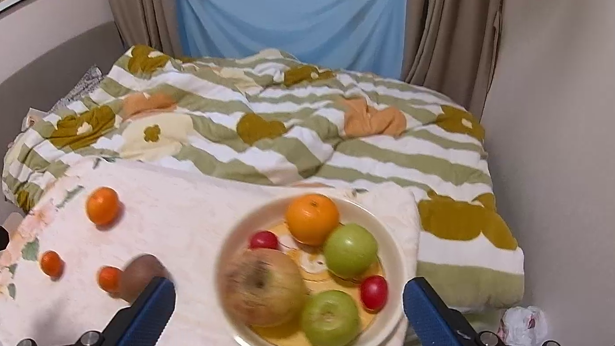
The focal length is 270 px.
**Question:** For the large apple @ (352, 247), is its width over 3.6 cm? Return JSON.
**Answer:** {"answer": true}

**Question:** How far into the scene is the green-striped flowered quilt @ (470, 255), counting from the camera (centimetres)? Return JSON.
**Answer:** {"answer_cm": 39.3}

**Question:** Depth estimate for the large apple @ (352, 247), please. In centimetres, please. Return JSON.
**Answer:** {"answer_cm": 25.2}

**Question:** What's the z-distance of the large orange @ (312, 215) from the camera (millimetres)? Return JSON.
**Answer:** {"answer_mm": 281}

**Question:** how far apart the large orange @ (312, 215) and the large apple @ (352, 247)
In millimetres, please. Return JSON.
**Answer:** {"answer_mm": 55}

